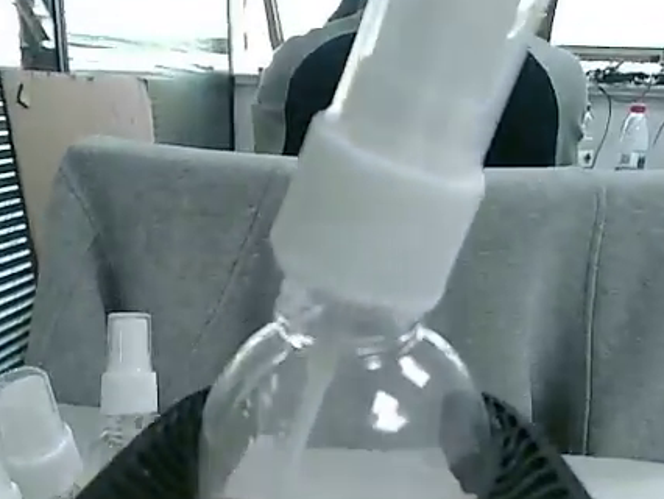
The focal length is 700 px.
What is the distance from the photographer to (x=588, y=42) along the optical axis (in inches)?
88.82

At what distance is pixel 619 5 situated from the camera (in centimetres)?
221.1

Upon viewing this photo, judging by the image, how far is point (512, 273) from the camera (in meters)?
0.50

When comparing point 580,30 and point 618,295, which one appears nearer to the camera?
point 618,295

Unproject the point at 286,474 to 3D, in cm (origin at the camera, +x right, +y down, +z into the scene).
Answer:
(-0.6, 3.1, 9.4)

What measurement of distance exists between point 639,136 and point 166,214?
1.80 metres

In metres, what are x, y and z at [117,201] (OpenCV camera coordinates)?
(-0.159, -0.035, 0.534)

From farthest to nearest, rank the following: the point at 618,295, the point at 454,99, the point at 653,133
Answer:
the point at 653,133 → the point at 618,295 → the point at 454,99

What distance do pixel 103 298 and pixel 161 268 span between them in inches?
2.58

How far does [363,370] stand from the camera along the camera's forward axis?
9.4 cm

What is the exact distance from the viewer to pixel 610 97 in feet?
6.82

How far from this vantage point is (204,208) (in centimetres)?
51.9

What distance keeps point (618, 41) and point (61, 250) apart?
6.947ft

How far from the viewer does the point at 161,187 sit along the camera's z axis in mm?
526

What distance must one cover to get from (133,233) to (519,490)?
0.48 m

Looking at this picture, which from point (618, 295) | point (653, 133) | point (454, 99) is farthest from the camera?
point (653, 133)

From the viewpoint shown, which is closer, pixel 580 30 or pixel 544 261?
pixel 544 261

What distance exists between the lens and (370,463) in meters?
0.09

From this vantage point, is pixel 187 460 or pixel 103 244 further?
pixel 103 244

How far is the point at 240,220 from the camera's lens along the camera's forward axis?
517mm

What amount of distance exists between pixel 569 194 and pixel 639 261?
0.07 m

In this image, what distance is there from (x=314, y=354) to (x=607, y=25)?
2412mm

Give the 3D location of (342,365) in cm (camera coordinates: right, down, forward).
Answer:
(0.1, 1.6, 9.3)
